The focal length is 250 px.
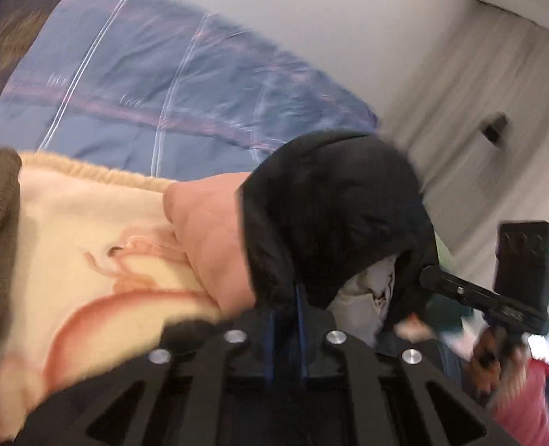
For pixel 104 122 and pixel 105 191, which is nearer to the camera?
pixel 105 191

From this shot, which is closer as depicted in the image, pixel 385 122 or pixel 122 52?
pixel 122 52

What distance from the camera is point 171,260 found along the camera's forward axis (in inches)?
13.93

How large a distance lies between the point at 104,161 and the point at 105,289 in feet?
1.279

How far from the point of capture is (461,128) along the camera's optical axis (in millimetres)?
1014

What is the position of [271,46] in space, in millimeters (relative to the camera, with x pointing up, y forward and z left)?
(670, 753, 20)

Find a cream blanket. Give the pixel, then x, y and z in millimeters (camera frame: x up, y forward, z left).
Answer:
[85, 233], at (-15, 299, 297)

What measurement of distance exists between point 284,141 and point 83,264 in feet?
2.586

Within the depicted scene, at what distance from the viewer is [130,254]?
0.328 metres

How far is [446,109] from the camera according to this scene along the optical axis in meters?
1.078

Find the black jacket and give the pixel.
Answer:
(333, 213)

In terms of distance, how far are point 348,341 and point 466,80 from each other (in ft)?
5.518

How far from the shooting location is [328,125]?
1001 mm

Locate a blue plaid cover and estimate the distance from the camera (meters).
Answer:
(157,86), 0.587 meters

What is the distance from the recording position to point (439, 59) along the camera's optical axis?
107.0cm

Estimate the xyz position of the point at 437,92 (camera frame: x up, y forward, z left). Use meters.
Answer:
(0.836, 1.120, -1.010)

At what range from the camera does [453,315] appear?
0.423 meters

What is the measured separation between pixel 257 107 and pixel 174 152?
1.165 ft

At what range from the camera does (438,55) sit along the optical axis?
1.066 m

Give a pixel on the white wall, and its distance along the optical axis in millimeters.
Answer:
[325,22], 808 millimeters
